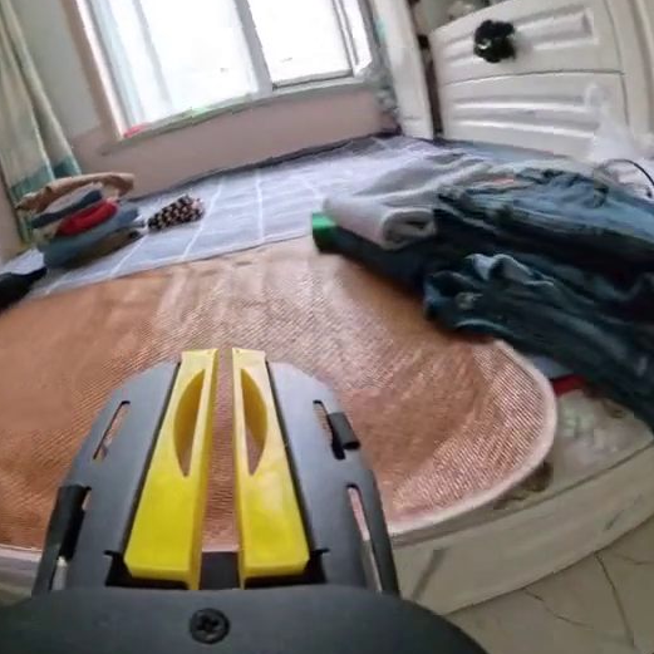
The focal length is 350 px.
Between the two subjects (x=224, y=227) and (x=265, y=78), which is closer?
(x=224, y=227)

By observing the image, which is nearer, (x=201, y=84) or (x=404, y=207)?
(x=404, y=207)

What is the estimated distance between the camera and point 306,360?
1.944 ft

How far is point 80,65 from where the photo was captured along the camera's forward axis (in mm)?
2227

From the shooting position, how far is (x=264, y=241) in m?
1.221

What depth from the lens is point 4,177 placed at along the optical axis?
87.86 inches

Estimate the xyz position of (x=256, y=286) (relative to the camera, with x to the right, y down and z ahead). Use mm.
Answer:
(-177, -105, 895)

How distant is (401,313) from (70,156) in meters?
3.281

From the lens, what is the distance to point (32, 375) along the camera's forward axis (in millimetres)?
621

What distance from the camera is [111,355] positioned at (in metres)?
0.674

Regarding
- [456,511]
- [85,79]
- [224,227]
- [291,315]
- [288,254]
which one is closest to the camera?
[456,511]

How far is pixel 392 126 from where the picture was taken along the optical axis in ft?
9.797

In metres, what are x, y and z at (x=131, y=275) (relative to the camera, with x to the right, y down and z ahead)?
(-0.686, -0.199, 1.124)

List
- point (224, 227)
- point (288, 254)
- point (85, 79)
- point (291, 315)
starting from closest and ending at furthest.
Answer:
point (291, 315) < point (288, 254) < point (224, 227) < point (85, 79)

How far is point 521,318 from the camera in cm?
56.7

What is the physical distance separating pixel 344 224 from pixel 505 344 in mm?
487

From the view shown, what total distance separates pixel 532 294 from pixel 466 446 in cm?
28.4

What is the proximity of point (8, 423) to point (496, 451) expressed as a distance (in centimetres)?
82.8

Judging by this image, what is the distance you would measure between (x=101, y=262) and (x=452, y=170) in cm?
139.3

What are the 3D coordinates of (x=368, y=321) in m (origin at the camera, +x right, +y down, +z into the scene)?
(0.079, -0.011, 0.684)

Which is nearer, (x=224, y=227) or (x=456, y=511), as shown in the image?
(x=456, y=511)

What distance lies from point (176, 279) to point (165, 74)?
10.125 feet

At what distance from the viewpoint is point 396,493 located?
378mm
